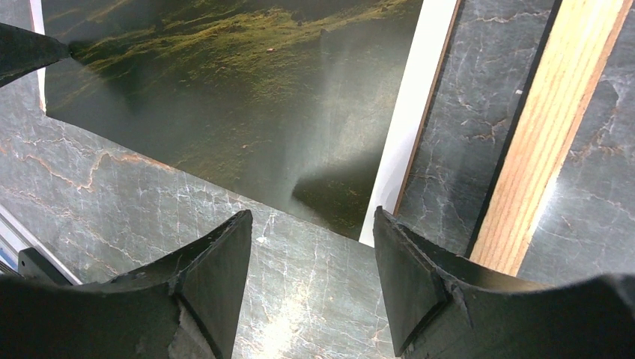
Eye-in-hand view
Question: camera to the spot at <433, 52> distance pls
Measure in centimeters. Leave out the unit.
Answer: 12.9

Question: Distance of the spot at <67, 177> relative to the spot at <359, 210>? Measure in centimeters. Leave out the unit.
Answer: 26.5

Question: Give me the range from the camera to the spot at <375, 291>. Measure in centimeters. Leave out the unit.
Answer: 16.6

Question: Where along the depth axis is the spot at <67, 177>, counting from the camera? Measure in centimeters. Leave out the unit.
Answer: 27.7

